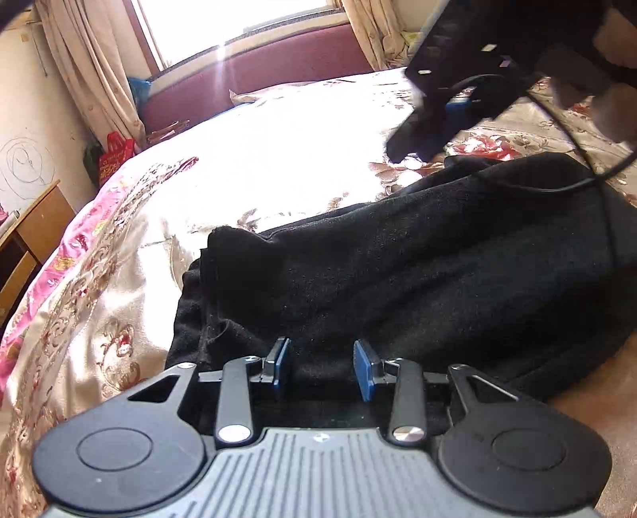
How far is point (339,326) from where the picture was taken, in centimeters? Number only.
16.2
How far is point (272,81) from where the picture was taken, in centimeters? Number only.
159.8
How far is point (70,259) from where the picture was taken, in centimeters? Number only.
50.4
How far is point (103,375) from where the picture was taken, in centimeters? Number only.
20.5
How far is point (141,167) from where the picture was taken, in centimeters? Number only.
78.3
